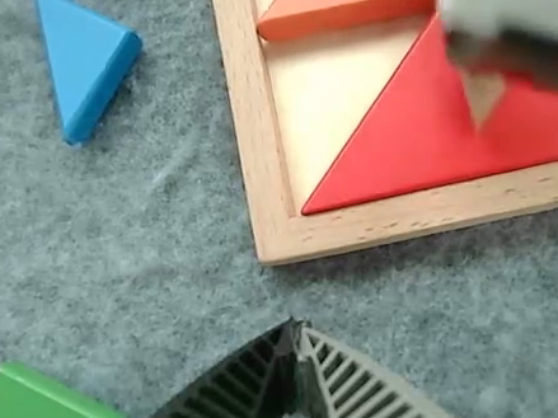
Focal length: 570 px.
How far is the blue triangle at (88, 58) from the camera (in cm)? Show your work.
Physical size: about 2.4 cm
Endpoints: (49, 67), (141, 48)
Size in the image = sqrt((141 - 49)^2 + (67 - 48)^2) = 94 px
Distance = focal length * physical size / size in the image = 570 * 2.4 / 94 = 14.6 cm
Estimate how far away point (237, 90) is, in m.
0.143
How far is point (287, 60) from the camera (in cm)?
14.7
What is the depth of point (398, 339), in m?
0.135
